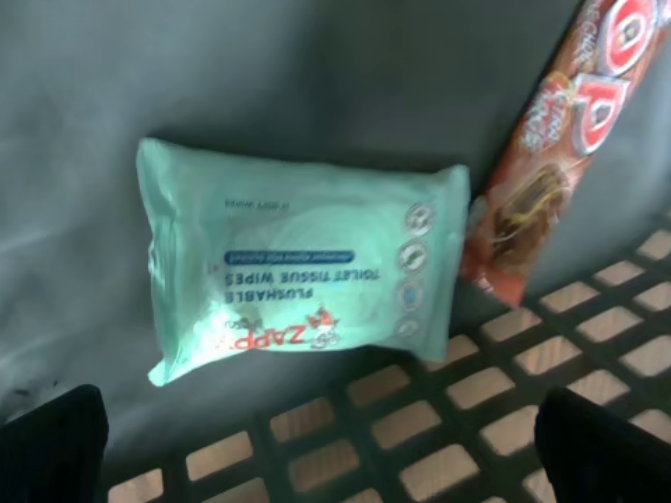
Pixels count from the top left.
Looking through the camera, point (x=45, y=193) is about 14.2cm away.
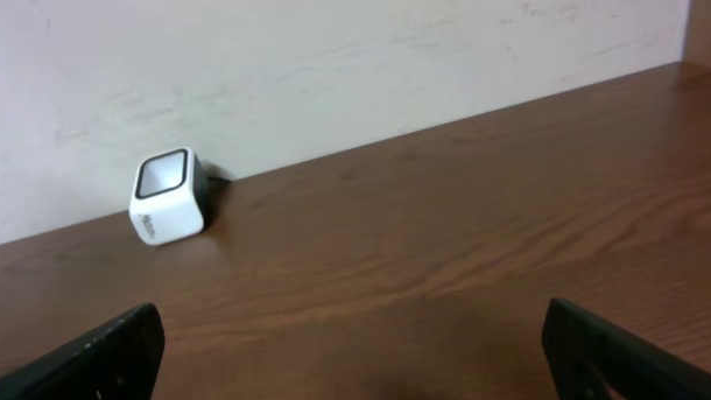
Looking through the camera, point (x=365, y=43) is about 52.5cm away.
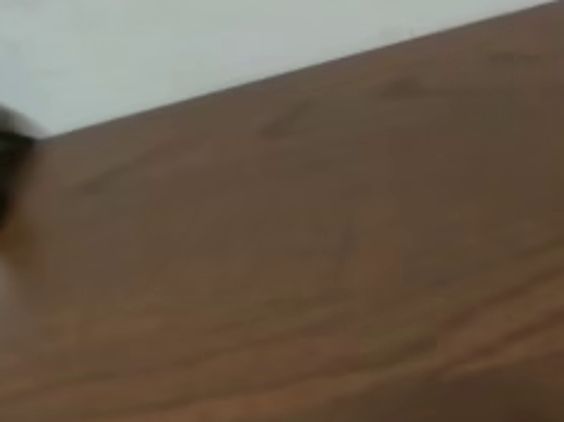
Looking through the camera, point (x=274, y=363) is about 34.9cm away.
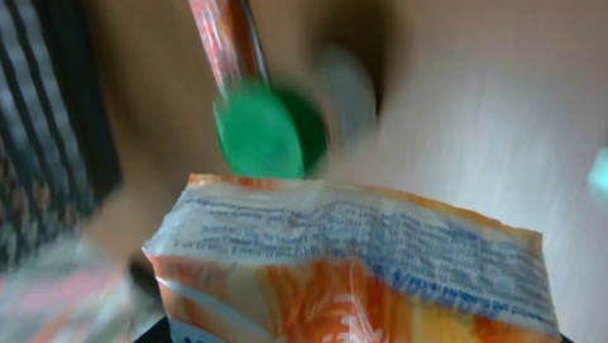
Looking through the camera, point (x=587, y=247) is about 21.6cm away.
